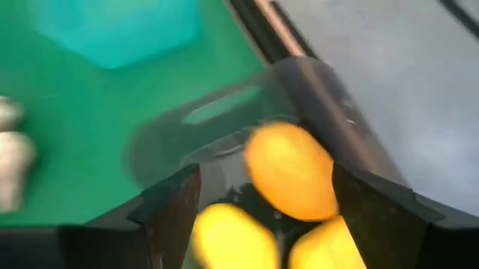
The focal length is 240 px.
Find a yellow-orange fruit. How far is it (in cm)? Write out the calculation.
Location: (290, 171)
Edge pixels: (285, 123), (293, 217)
Span in the image = √((293 − 285)² + (217 − 123)²) = 94 px
Physical span ≈ 7.4 cm
Distance from the camera = focal length × physical span ÷ span in the image = 240 × 7.4 ÷ 94 = 18.9 cm
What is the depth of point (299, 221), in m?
0.21
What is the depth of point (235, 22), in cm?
27.9
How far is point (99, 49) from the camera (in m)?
0.21
